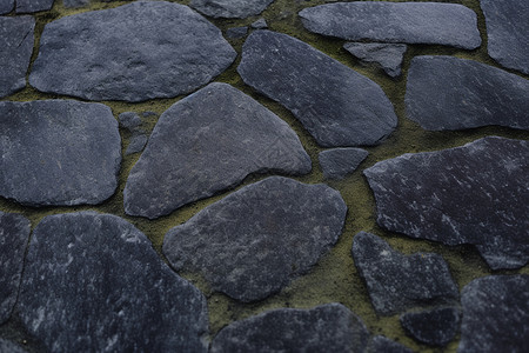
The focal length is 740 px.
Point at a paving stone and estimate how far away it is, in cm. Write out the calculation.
Position in the image: (209, 150)
Endpoints: (125, 187), (282, 121)
Size in the image = √((282 - 125)² + (187 - 121)²) = 170 px
Physical size ≈ 35.0 cm
Depth = focal length × physical size / size in the image = 740 × 35.0 / 170 = 152.4 cm
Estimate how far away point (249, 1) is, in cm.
183.4
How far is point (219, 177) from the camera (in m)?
1.475
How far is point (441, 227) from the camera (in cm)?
139.3
